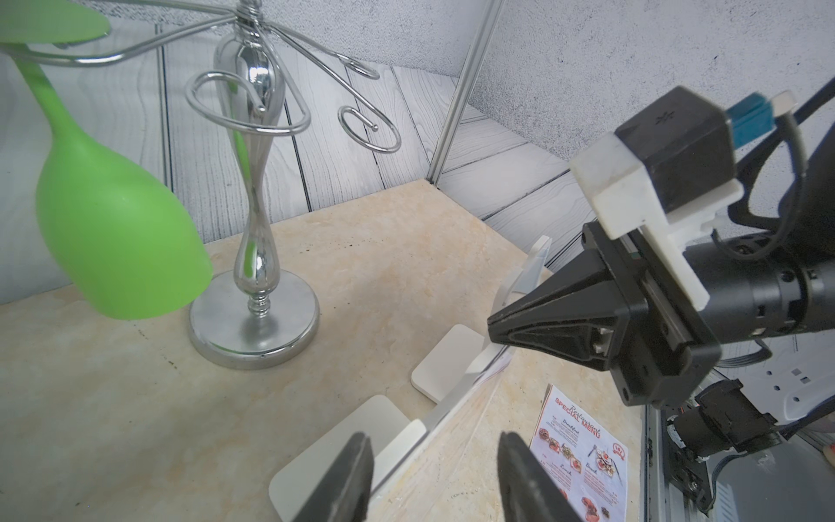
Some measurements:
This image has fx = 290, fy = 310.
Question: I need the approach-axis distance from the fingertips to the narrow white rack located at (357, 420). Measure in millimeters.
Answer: Roughly 171 millimeters

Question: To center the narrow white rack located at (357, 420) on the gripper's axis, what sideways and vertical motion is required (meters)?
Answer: Left by 0.082 meters, down by 0.206 meters

